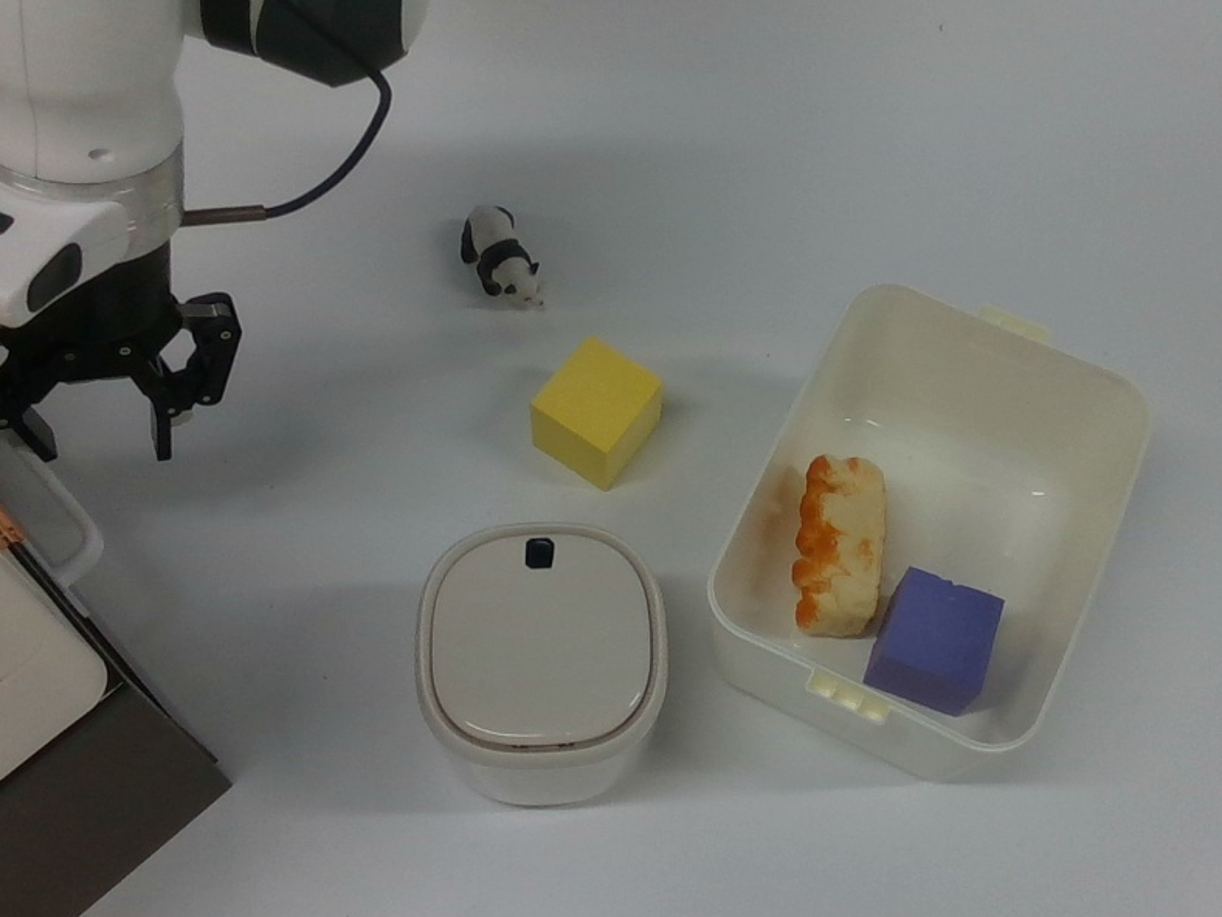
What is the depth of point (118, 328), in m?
0.643
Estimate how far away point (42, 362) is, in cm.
67.8
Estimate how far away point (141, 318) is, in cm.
64.9
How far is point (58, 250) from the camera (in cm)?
56.4
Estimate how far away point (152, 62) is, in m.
0.540
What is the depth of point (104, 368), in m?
0.697
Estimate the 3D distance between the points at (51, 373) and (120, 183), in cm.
14.8
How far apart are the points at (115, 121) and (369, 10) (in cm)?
11.5
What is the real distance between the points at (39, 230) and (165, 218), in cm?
6.0
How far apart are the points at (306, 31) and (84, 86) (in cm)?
10.1
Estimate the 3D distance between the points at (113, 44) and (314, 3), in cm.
9.2
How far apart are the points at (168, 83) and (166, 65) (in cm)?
1.3
